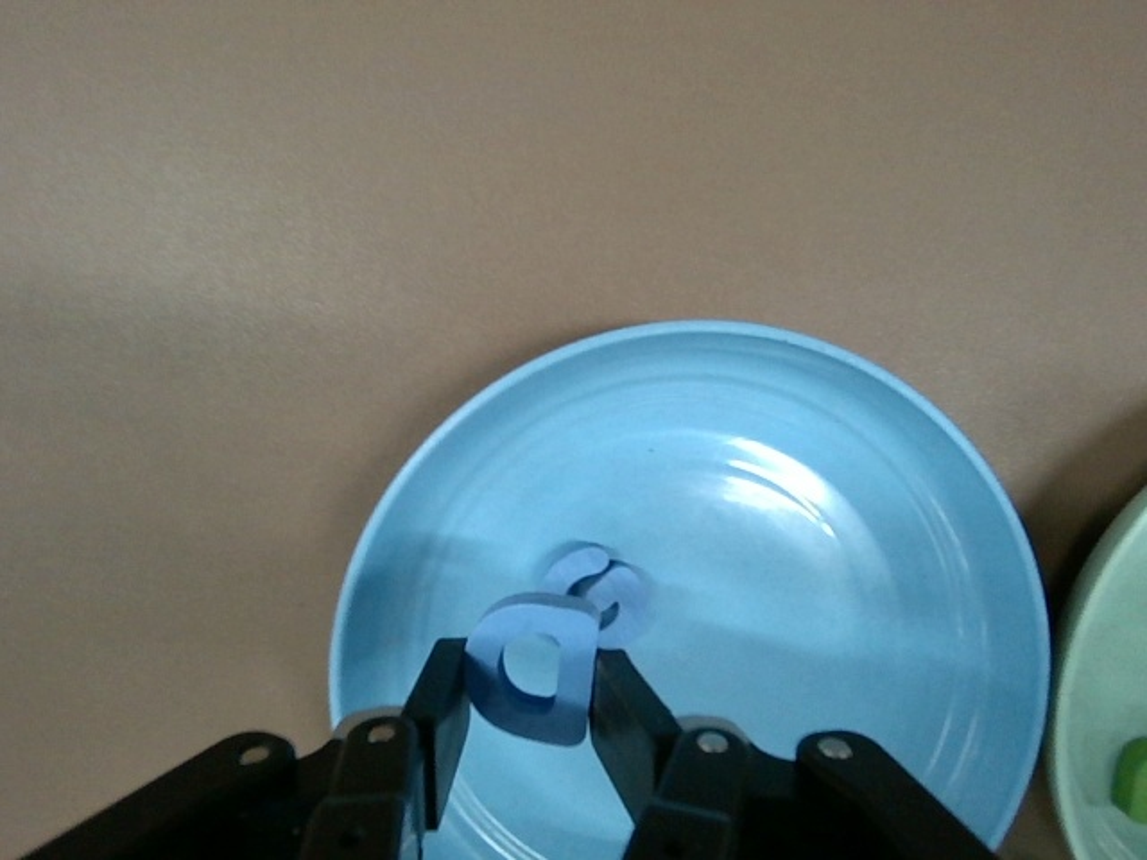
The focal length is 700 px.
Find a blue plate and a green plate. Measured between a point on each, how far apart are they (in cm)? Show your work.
Blue plate: at (827, 541), depth ≈ 21.0 cm
Green plate: at (1101, 688), depth ≈ 20.7 cm
Gap in the image plane ≈ 9.3 cm
Depth gap = 21.0 − 20.7 = 0.3 cm
Distance = √(gap in the image plane² + depth gap²) = √(9.3² + 0.3²) = 9.3 cm
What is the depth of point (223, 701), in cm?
21.1
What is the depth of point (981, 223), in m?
0.210
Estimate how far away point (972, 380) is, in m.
0.213
